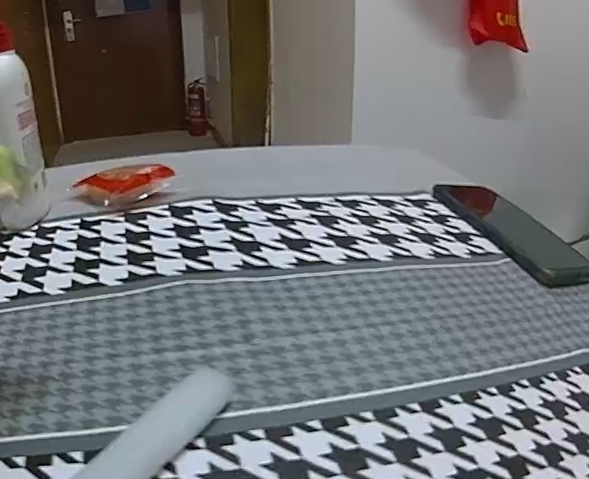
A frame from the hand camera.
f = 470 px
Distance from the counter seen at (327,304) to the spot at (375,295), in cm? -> 3.2 centimetres or so.
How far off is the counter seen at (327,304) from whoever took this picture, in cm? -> Looks like 26.2 centimetres.
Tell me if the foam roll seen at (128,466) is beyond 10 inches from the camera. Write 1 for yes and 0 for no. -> 0
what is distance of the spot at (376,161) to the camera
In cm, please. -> It's roughly 52.8 centimetres from the lens.
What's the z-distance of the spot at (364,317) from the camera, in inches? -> Estimated at 10.0 inches.
